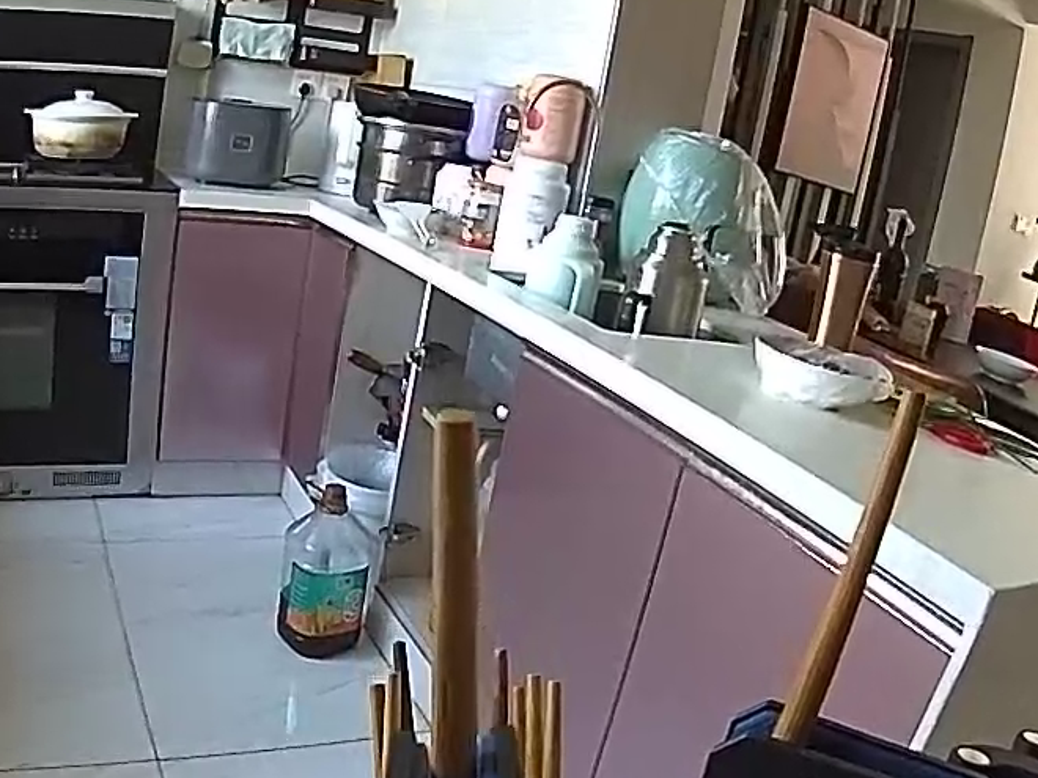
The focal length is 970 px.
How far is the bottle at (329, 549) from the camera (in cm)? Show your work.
Real size ≈ 35.1 cm
Endpoints: (320, 657), (335, 483)
Size in the image = √((335 - 320)² + (657 - 483)²) = 175 px
Depth = focal length · real size / size in the image = 970 · 35.1 / 175 = 194.6 cm
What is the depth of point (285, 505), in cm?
250.4
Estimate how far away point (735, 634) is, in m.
1.00
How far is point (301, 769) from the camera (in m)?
1.59
